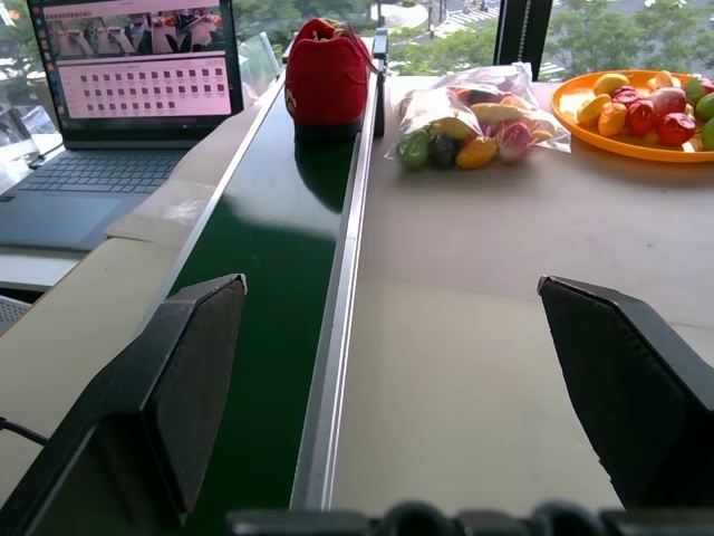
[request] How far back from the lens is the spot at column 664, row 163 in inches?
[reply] 16.2 inches
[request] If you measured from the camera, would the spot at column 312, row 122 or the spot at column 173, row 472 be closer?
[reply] The spot at column 173, row 472
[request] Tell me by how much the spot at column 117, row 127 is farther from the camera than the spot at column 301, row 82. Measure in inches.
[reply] 15.5 inches
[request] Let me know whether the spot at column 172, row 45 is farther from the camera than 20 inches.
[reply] Yes
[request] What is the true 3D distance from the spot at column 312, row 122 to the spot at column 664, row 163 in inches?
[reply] 13.2 inches
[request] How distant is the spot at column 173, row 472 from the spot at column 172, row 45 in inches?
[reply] 27.8 inches
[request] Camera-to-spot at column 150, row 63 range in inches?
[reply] 25.4 inches
